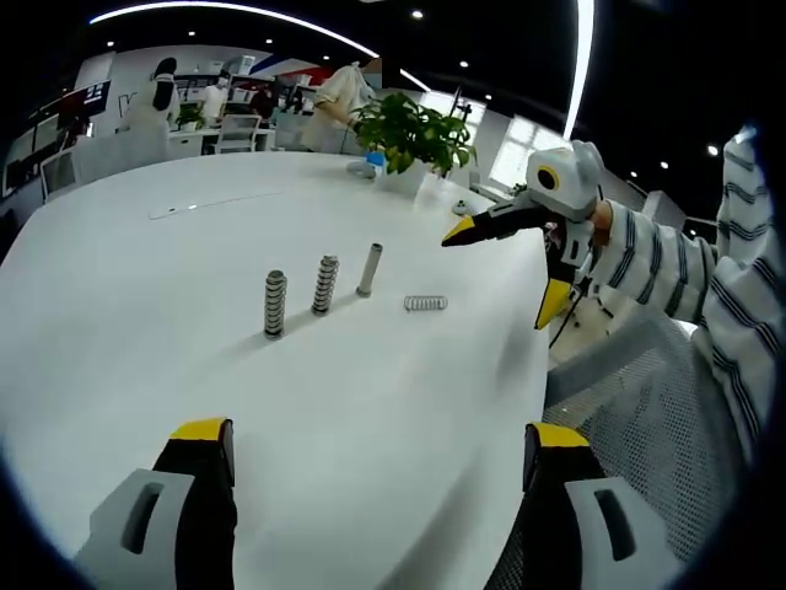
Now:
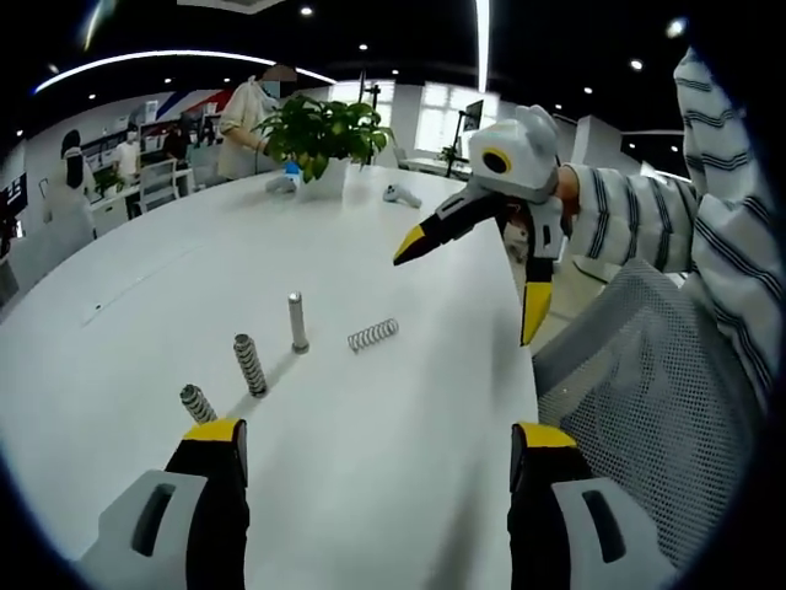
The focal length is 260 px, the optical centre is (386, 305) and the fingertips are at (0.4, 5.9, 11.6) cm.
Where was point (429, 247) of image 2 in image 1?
[475, 239]
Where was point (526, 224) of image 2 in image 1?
[560, 237]
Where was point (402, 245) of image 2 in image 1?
[452, 230]
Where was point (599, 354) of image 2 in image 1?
[603, 382]
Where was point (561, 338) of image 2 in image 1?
[574, 361]
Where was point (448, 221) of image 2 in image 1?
[496, 221]
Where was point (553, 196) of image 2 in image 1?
[588, 220]
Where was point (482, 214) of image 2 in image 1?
[526, 223]
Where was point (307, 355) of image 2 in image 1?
[367, 301]
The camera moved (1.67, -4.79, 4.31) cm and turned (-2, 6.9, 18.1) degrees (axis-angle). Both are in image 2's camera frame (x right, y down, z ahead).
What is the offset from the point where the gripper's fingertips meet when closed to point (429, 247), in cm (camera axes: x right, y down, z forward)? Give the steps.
Same point in image 1: (475, 239)
Lens distortion: too large to triangulate
Depth: about 26.4 cm
Right of the camera: about 4.5 cm
Down from the camera: about -6.1 cm
From the fingertips = (right, down, depth) - fingertips = (4.5, -6.1, 26.4) - (0.4, 5.9, 11.6) = (4.1, -12.0, 14.8) cm
Between the fingers? no
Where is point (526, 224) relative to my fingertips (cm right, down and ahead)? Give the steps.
Same point in image 1: (560, 237)
Lens distortion: too large to triangulate
Depth: about 22.3 cm
Right of the camera: about 13.9 cm
Down from the camera: about -8.1 cm
From the fingertips = (right, down, depth) - fingertips = (13.9, -8.1, 22.3) - (0.4, 5.9, 11.6) = (13.5, -14.0, 10.7) cm
Between the fingers? no
